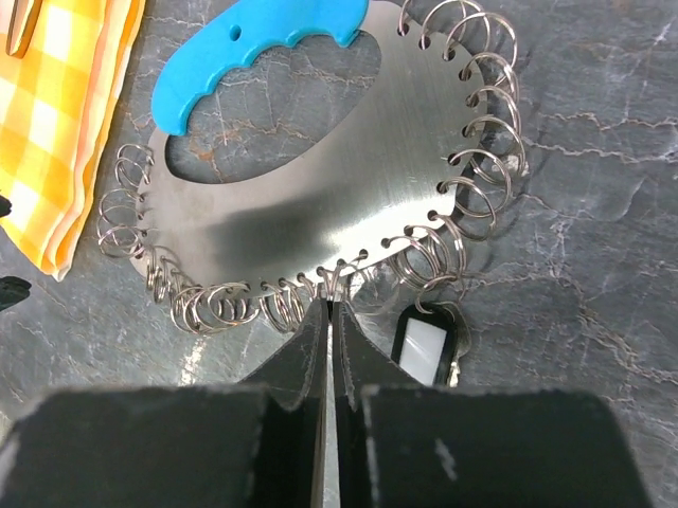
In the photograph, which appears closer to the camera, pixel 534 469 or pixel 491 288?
pixel 534 469

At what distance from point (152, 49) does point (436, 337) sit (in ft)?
0.624

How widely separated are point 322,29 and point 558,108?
0.088 m

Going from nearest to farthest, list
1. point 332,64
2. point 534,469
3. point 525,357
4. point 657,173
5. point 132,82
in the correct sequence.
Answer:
point 534,469, point 657,173, point 525,357, point 332,64, point 132,82

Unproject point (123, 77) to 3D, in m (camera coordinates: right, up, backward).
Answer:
(-0.108, 0.089, -0.207)

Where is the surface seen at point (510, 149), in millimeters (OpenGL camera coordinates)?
(56, 34, -133)

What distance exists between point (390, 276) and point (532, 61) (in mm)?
84

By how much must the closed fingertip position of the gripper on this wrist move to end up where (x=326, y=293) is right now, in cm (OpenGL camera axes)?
(-0.2, 0.5, -1.7)

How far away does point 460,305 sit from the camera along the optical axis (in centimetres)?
14.4

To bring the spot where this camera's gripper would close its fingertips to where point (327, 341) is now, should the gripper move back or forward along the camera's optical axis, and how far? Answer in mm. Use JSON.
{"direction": "back", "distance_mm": 40}

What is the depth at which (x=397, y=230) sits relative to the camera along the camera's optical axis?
5.80 inches

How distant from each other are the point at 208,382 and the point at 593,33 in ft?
0.679

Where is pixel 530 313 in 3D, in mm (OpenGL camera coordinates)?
(63, -19, -134)

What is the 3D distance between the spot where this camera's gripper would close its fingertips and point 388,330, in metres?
0.024

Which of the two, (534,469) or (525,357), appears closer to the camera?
(534,469)

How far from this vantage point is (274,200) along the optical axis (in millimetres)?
173

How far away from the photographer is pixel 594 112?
121mm

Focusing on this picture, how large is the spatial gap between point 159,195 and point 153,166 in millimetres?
15

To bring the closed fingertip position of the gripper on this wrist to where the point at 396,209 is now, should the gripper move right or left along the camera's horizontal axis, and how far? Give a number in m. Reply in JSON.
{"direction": "right", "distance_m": 0.023}

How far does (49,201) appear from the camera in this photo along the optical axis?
9.49 inches

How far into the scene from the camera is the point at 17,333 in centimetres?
28.7

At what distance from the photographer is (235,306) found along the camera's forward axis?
18.9 cm

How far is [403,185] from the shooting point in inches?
5.74

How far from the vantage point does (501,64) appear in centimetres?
13.0

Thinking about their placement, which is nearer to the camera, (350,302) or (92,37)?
(350,302)

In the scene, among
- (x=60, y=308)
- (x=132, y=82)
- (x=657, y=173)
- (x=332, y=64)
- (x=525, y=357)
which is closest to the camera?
(x=657, y=173)

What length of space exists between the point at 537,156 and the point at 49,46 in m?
0.264
